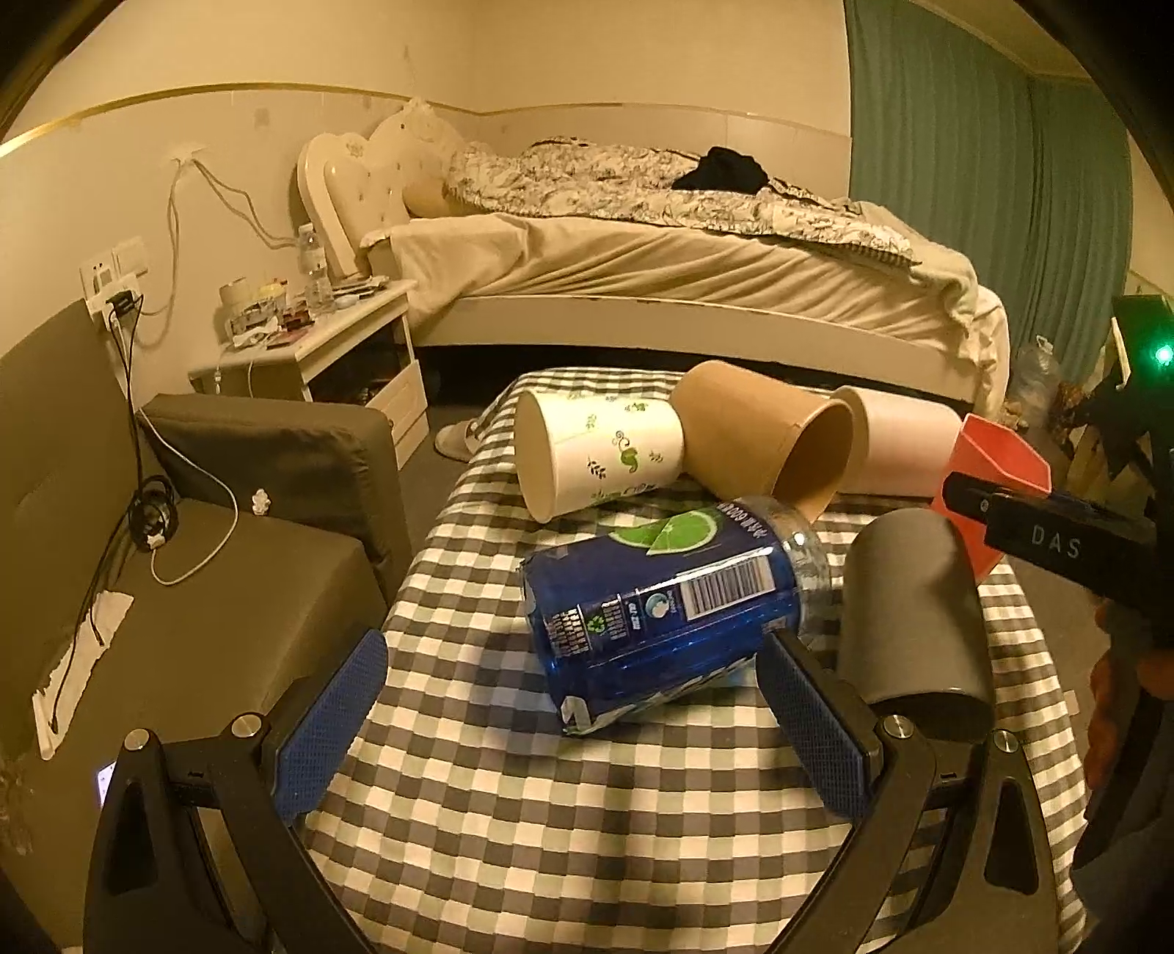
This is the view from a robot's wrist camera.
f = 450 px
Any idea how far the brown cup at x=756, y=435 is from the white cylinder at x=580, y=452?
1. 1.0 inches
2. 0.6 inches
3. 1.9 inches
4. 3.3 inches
4.
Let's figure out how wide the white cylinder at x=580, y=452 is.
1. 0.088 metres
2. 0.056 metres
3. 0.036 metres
2.
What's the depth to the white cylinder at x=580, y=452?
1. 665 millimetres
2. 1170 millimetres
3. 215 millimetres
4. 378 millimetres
3.
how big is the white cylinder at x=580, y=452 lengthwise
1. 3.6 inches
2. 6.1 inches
1.
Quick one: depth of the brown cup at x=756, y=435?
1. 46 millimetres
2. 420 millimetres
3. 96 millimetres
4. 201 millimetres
4.
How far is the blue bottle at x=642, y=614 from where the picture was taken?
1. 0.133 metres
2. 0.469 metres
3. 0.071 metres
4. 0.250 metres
1.
